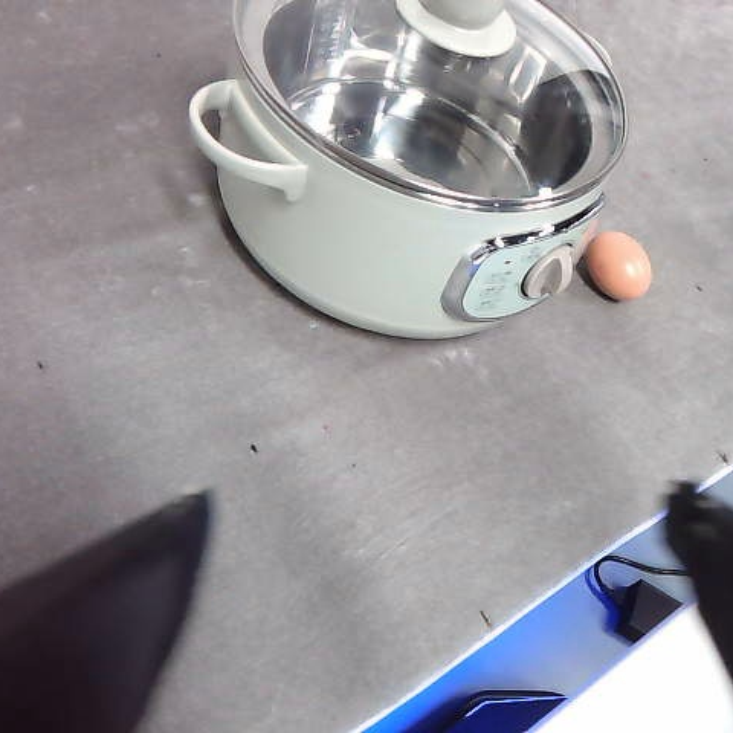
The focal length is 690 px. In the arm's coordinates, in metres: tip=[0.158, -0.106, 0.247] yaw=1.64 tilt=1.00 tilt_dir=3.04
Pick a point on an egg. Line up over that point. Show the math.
Egg: at (619, 263)
Going straight down, the gripper lands at: (306, 721)
Gap right in the picture ≈ 0.196 m
Gap up in the picture ≈ 0.311 m
Picture right, in the arm's axes = (cos(yaw), sin(yaw)) = (cos(1.64), sin(1.64)) = (-0.069, 0.998)
Picture up, in the arm's axes = (-sin(yaw), cos(yaw)) = (-0.998, -0.069)
Move = gap right × picture right + gap up × picture up = 0.196 × (-0.069, 0.998) + 0.311 × (-0.998, -0.069) = (-0.324, 0.174) m
Goal = tip + move = (0.158, -0.106) + (-0.324, 0.174) = (-0.166, 0.068) m
Length of the move = √((-0.324)² + 0.174²) = 0.368 m
Lined up to begin with (within 0.02 m)? 0.368 ≥ 0.02, so no
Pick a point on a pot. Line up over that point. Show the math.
Pot: at (370, 228)
Going straight down, the gripper lands at: (306, 721)
Gap right in the picture ≈ -0.001 m
Gap up in the picture ≈ 0.219 m
Picture right, in the arm's axes = (cos(yaw), sin(yaw)) = (cos(1.64), sin(1.64)) = (-0.069, 0.998)
Picture up, in the arm's axes = (-sin(yaw), cos(yaw)) = (-0.998, -0.069)
Move = gap right × picture right + gap up × picture up = -0.001 × (-0.069, 0.998) + 0.219 × (-0.998, -0.069) = (-0.218, -0.016) m
Goal = tip + move = (0.158, -0.106) + (-0.218, -0.016) = (-0.060, -0.122) m
Length of the move = √((-0.218)² + (-0.016)²) = 0.219 m
Lined up to begin with (within 0.02 m)? 0.219 ≥ 0.02, so no
